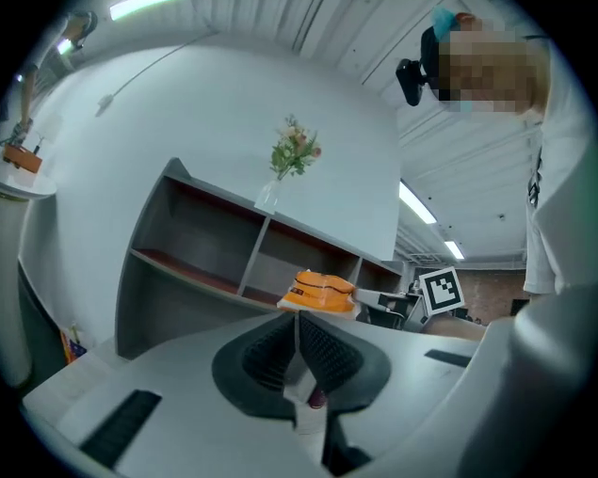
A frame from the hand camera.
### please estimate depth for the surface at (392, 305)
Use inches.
About 8.1 inches

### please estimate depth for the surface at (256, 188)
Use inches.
About 19.3 inches

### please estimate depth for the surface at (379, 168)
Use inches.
About 29.0 inches

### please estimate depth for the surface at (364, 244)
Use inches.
About 24.6 inches

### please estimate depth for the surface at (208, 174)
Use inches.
About 17.3 inches

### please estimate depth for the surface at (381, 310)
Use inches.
About 8.4 inches

